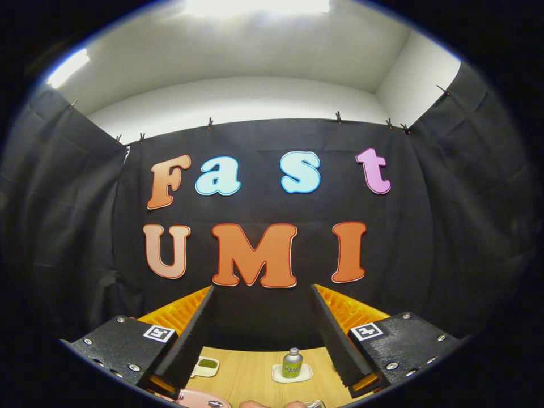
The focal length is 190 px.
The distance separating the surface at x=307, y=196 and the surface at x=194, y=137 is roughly 0.77 m.
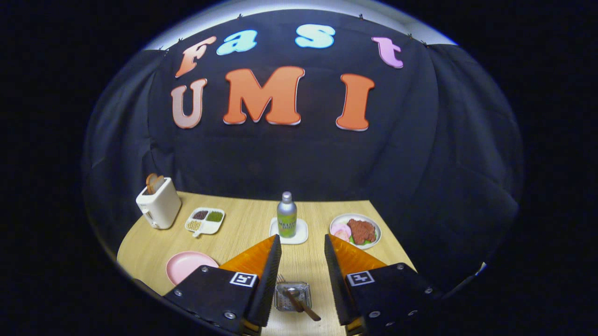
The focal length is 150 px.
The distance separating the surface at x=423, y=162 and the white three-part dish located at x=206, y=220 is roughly 1.05 m.
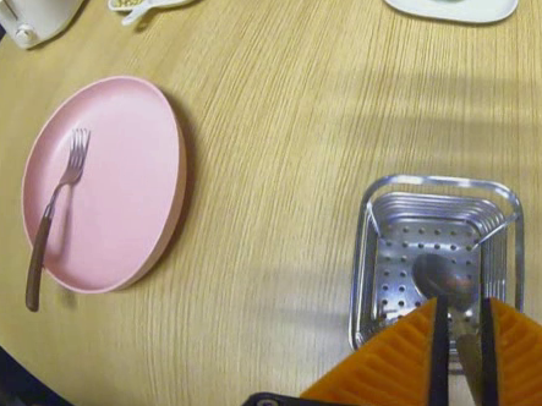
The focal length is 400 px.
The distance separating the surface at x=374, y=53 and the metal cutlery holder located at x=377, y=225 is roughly 0.17 m.
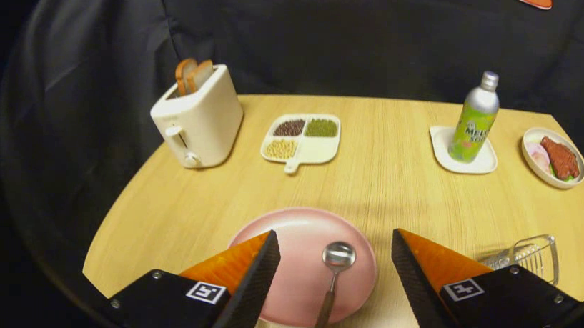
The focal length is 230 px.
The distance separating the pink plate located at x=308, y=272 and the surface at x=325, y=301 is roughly 0.05 m.
